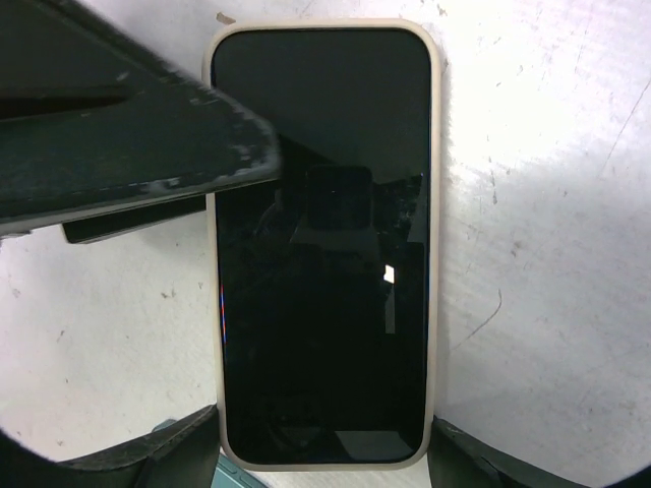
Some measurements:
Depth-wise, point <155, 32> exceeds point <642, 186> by 6.2 centimeters.
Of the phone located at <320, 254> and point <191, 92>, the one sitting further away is the phone located at <320, 254>.
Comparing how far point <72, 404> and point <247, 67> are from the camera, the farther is point <72, 404>.
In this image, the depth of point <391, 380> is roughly 12.4 centimeters.
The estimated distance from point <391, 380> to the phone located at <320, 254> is 4.5 centimeters.
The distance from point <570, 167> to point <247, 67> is 9.5 centimeters.
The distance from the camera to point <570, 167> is 10.7 centimeters.
